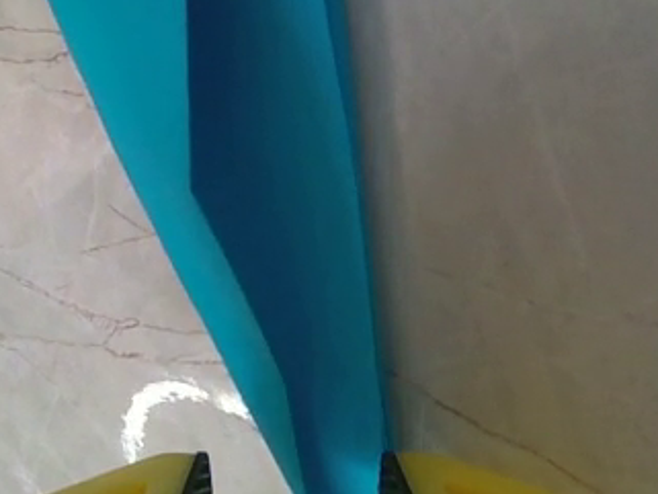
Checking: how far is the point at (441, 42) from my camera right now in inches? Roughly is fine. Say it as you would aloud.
Three inches.
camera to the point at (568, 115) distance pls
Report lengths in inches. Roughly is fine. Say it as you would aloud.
Three inches.
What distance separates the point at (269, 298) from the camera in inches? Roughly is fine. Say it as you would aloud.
Four inches.
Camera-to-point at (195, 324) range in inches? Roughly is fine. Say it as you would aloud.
Four inches.
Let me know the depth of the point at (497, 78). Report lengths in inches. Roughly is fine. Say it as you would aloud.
Three inches.
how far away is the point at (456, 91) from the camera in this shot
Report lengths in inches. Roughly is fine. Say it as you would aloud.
Three inches.
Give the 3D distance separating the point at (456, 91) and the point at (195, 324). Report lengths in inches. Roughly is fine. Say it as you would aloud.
Two inches.
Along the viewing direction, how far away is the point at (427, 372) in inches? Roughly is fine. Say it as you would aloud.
Four inches.
